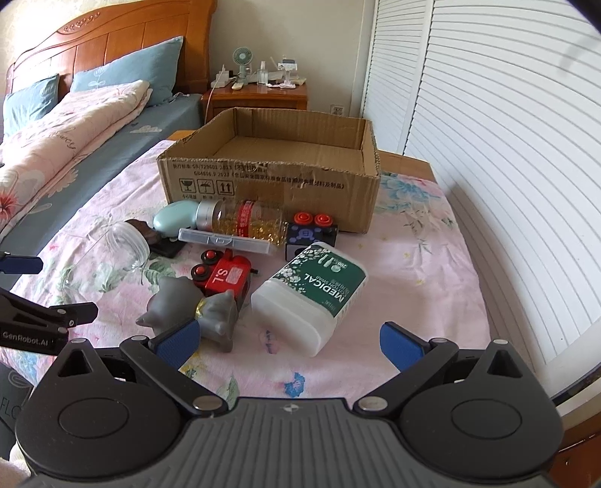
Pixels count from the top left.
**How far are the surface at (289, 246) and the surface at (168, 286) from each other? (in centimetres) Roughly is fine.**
The distance is about 12 centimetres.

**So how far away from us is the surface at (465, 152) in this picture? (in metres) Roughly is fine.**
Estimated at 0.47 metres.

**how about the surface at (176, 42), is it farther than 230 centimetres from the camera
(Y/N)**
N

